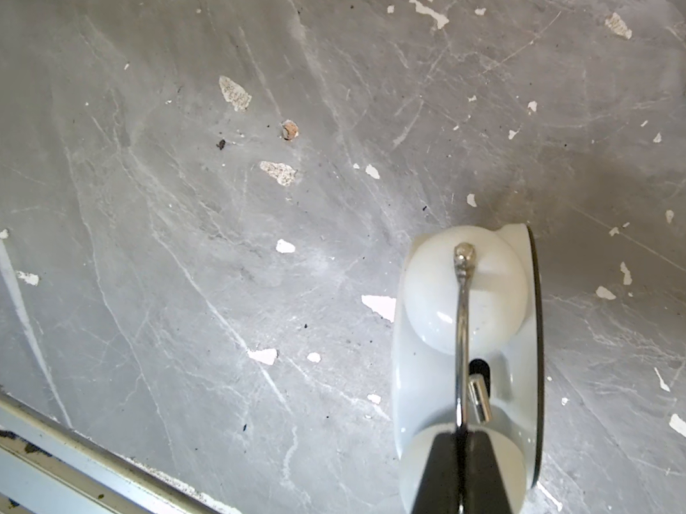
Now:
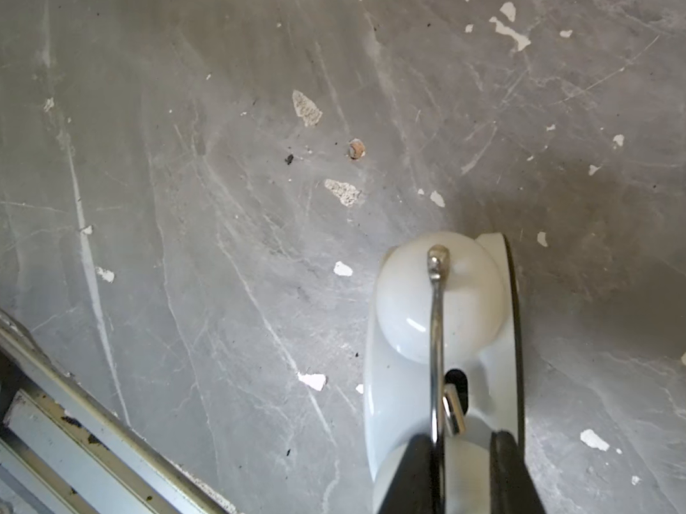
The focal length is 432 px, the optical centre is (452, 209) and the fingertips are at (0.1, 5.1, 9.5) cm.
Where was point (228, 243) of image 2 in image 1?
[163, 233]
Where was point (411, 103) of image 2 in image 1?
[340, 83]
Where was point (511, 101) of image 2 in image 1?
[435, 76]
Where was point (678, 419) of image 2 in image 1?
[596, 344]
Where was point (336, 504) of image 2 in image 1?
[296, 467]
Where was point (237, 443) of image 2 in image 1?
[191, 427]
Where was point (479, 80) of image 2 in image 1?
[403, 58]
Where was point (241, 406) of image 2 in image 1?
[191, 390]
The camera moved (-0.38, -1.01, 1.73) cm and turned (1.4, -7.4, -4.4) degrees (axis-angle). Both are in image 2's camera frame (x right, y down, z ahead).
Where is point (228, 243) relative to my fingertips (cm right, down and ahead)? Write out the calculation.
Same point in image 1: (163, 233)
Lens distortion: small
Without the rotation = (163, 233) rotated by (-1.4, 7.4, 4.4) degrees = (236, 223)
Disparity in y = 223 - 243 = -20 px
Pixels from centre = 223 - 209 = 14 px
Depth = (focal length × move down - pixels from centre × move ahead) / disparity = (432 × (-1.01) - 14 × 1.73) / (-20) = (-436.32 - 24.22) / (-20) = -460.54 / (-20) = 23.0 cm
Right of the camera = (x - centre x) × depth / focal length = (228 - 452) × 23.0 / 432 = -11.9 cm
Down from the camera = (y - centre y) × depth / focal length = (243 - 209) × 23.0 / 432 = 1.8 cm
Offset = (right, down, depth) - fingertips = (-11.9, 1.8, 23.0) - (0.1, 5.1, 9.5) = (-12.0, -3.3, 13.5) cm
Between the fingers? no
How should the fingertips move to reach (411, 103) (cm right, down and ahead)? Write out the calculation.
Same point in image 1: (340, 83)
Lens distortion: small, but non-square pixels can throw off triangulation
Depth ≈ 22.1 cm
Right of the camera ≈ -2.1 cm
Down from the camera ≈ -5.1 cm
Offset = (right, down, depth) - fingertips = (-2.1, -5.1, 22.1) - (0.1, 5.1, 9.5) = (-2.2, -10.2, 12.6) cm
Between the fingers? no
